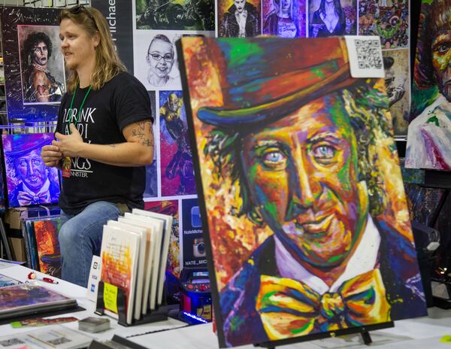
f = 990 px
What's the depth of the man with long blonde hair in this frame? Round it. Reply in plain English.
Answer: 3.6 metres, roughly.
What's the distance to the black t-shirt from the camera position? Round it. Reply in plain English.
Answer: It's 3.6 metres away.
Tell me the distance between the camera and the spot at pixel (406, 255). Round it. Reply in plain English.
Answer: Its depth is about 2.5 metres.
What is the direct line distance between the spot at pixel (406, 255) and the price tag @ (110, 297)? Round it. Reply in plain English.
Answer: Somewhere around 0.8 metres.
